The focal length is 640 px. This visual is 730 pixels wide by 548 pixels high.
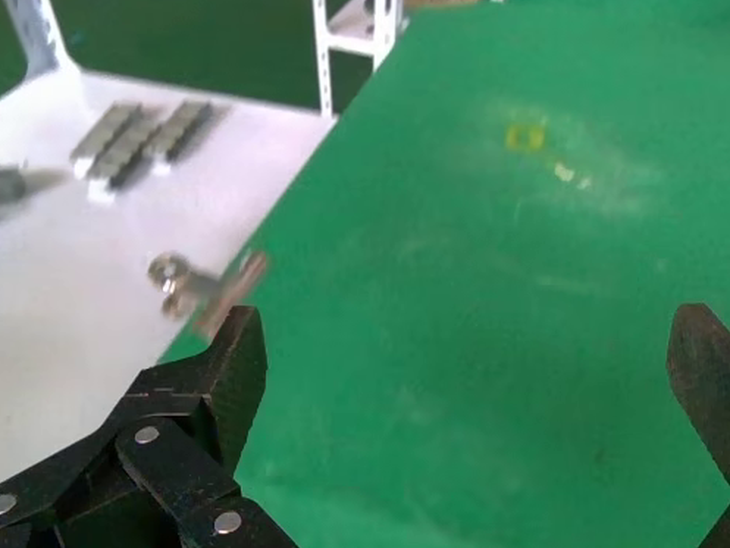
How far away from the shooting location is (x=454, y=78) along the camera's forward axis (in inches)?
23.91

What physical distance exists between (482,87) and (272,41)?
1.805 metres

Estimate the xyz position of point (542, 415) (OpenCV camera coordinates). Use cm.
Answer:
(10.1, 8.0, 35.3)

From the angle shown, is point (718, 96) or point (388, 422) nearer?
point (388, 422)

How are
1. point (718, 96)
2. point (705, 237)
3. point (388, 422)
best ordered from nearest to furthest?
point (388, 422) < point (705, 237) < point (718, 96)

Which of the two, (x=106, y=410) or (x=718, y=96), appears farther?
(x=718, y=96)

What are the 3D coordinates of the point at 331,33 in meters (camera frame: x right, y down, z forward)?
(-0.083, -0.622, 1.668)

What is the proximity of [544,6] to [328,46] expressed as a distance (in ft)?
3.404

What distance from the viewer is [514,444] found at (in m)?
0.341

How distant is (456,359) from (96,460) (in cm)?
29.3

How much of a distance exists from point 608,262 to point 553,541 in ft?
0.684

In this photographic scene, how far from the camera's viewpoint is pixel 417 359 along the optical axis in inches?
15.03

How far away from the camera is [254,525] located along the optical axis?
8.8 centimetres

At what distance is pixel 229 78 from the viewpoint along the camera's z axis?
6.828 ft

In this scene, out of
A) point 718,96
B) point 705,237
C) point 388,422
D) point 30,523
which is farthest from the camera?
point 718,96

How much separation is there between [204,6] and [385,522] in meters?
2.454

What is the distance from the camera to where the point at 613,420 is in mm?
350

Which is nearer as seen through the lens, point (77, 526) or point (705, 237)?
point (77, 526)

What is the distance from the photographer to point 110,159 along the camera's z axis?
669 millimetres

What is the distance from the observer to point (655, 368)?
373 mm

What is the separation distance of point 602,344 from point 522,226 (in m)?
0.113

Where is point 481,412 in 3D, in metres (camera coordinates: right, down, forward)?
(0.066, 0.078, 0.356)

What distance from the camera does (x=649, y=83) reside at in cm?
60.2
